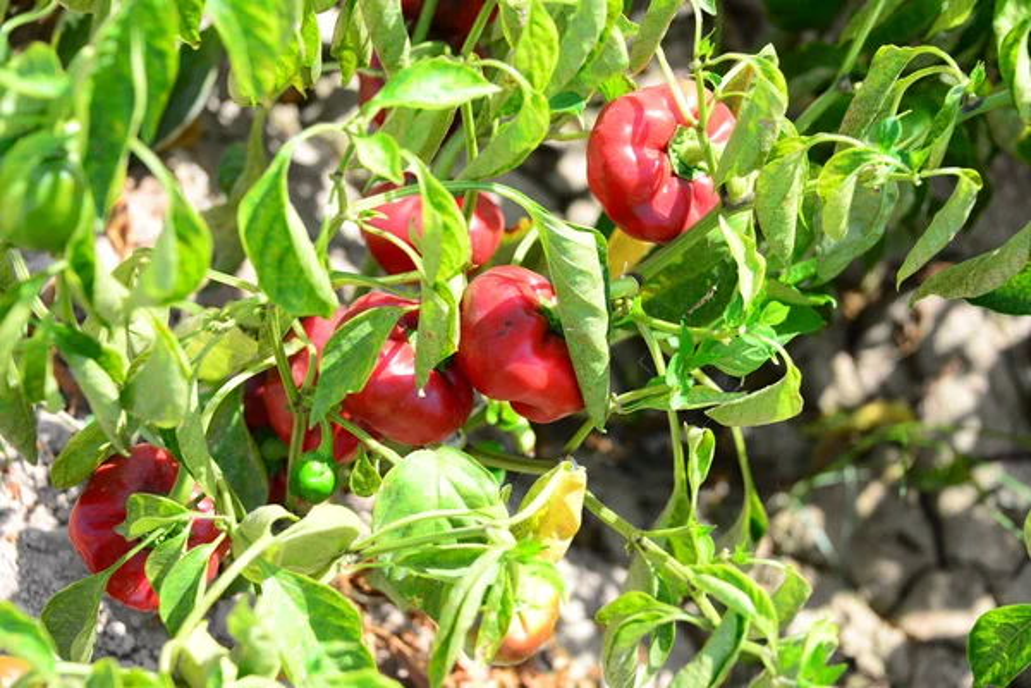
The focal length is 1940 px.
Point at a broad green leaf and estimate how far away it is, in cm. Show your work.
Position in the image: (579, 305)
Opposite edges: (549, 212), (603, 423)
Size in pixels = sqrt((603 - 549)^2 + (423 - 212)^2) = 218 px
Physical size: about 9.4 cm
Depth = focal length * physical size / size in pixels = 1940 * 9.4 / 218 = 83.7 cm
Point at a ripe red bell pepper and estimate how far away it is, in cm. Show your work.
Position in the image: (653, 162)
Opposite edges: (643, 239), (665, 85)
Size in pixels = sqrt((665 - 643)^2 + (239 - 85)^2) = 156 px
Physical size: about 7.4 cm
Depth = focal length * physical size / size in pixels = 1940 * 7.4 / 156 = 92.0 cm
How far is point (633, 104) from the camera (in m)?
0.911
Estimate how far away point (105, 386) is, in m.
0.736
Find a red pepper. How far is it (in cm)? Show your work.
Position in the image: (112, 513)
Opposite edges: (124, 604), (136, 446)
Size in pixels = sqrt((136 - 124)^2 + (604 - 446)^2) = 158 px
Physical size: about 7.5 cm
Depth = focal length * physical size / size in pixels = 1940 * 7.5 / 158 = 92.1 cm
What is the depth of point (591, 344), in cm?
85.1
